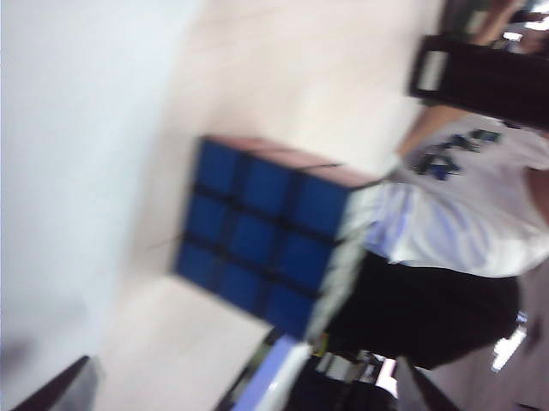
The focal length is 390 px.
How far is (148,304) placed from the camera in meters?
0.144

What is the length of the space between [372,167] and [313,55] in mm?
304

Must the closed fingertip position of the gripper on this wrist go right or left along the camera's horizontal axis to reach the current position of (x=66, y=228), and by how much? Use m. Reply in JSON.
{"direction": "left", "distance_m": 0.045}

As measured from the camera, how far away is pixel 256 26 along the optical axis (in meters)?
0.143

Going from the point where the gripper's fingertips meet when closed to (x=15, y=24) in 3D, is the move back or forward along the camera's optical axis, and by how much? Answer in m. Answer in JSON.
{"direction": "back", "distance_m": 0.024}

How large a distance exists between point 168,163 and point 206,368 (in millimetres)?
145

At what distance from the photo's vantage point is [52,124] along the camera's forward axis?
85mm

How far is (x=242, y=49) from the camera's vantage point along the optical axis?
0.140 metres

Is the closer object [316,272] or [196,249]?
[316,272]

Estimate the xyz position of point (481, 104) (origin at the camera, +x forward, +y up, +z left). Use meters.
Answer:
(0.436, 0.114, -0.223)

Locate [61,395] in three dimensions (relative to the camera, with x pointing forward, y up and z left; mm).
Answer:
(78, -38, 44)

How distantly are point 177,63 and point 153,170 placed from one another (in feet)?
0.106

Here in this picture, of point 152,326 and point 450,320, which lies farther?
point 450,320

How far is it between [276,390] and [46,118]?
397 millimetres

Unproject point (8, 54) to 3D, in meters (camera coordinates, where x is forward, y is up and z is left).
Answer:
(0.072, 0.028, 0.050)

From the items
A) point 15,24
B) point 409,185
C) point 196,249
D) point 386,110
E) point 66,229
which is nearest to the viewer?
point 15,24

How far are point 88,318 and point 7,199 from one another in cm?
5.1

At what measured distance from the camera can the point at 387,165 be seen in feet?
2.073

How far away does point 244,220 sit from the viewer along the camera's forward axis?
132mm

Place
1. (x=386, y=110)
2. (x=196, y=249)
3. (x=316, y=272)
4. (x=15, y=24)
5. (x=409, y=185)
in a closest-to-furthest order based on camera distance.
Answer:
(x=15, y=24)
(x=316, y=272)
(x=196, y=249)
(x=386, y=110)
(x=409, y=185)

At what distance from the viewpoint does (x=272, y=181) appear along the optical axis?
4.88 inches

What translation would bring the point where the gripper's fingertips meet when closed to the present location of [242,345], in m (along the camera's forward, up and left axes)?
(0.173, -0.058, 0.018)

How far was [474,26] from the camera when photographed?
0.536 m

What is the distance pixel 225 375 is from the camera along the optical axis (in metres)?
0.259

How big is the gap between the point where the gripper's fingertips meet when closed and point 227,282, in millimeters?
48

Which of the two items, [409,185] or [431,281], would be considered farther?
[431,281]

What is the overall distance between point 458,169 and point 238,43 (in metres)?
0.692
